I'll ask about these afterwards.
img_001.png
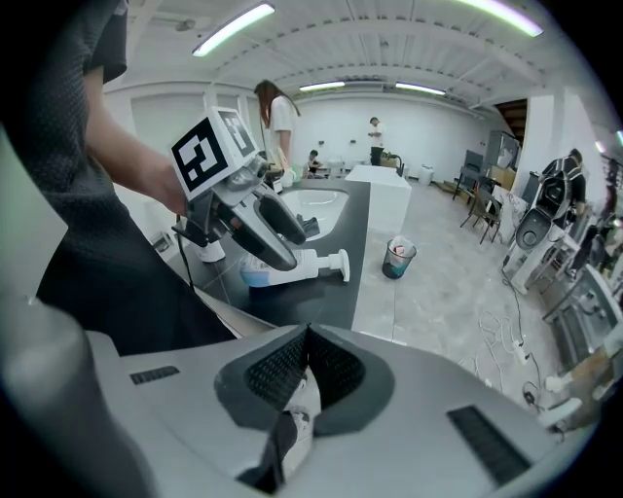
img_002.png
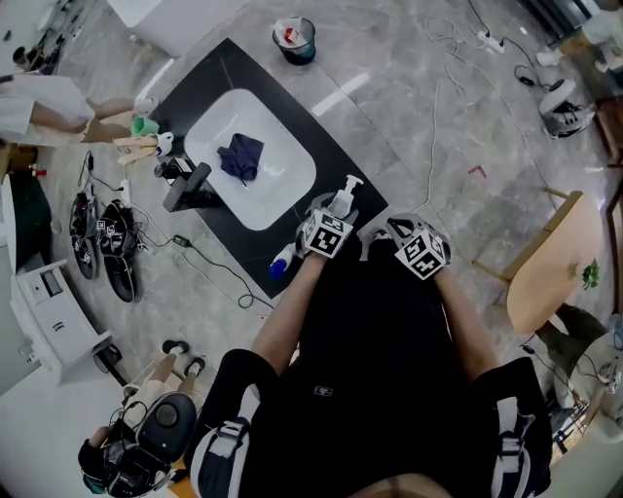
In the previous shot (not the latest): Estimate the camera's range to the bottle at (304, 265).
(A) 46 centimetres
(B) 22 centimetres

B

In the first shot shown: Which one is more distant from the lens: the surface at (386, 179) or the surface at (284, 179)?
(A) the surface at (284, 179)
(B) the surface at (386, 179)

B

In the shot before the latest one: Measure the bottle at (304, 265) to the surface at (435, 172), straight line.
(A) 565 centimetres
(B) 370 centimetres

A

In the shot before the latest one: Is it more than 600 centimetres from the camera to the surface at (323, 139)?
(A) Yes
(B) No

B

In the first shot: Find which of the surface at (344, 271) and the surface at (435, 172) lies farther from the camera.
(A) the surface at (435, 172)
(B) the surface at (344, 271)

A

